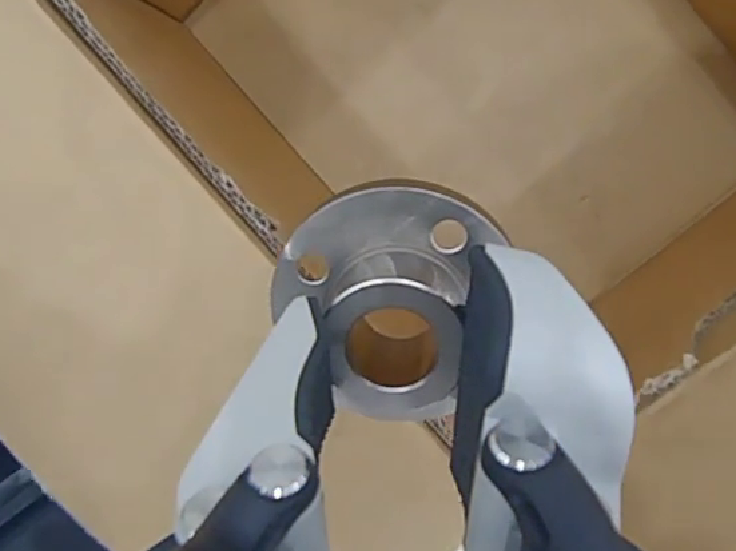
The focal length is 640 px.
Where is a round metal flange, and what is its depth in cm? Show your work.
Position in the image: (380, 259)
Opposite edges: (342, 406), (414, 184)
Apparent size = sqrt((414 - 342)^2 + (406 - 184)^2) = 233 px
Actual size ≈ 4.8 cm
Depth = focal length * actual size / apparent size = 640 * 4.8 / 233 = 13.2 cm
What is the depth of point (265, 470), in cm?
8.9
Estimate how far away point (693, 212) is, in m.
0.364
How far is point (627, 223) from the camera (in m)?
0.370
